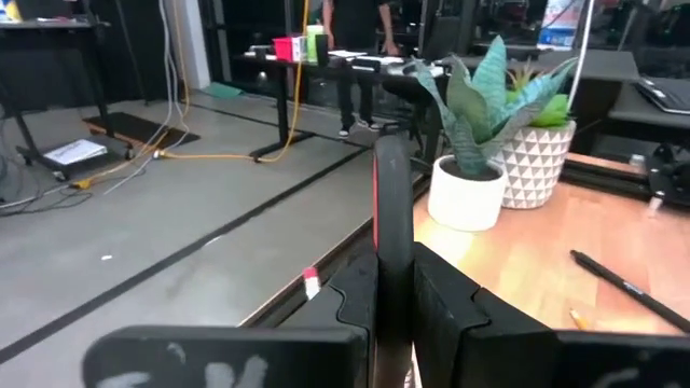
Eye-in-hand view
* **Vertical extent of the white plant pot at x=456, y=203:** 0.065 m
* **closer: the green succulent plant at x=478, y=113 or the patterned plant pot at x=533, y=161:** the green succulent plant
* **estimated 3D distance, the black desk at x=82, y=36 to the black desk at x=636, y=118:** 3.087 m
